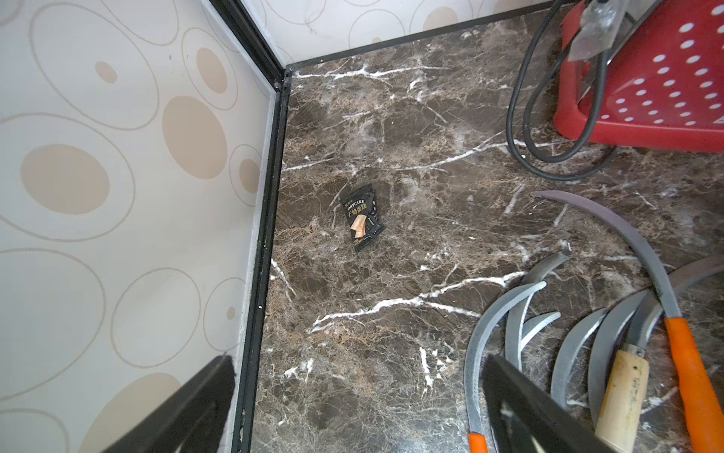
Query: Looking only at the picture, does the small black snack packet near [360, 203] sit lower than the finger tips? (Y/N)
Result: N.
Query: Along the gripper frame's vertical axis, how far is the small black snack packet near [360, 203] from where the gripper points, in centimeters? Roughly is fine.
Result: down by 5
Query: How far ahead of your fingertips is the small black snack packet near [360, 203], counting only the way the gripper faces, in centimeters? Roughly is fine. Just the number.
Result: 26
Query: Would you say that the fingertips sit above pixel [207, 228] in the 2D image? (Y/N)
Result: N.
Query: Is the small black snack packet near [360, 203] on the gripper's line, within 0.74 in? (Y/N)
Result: N.
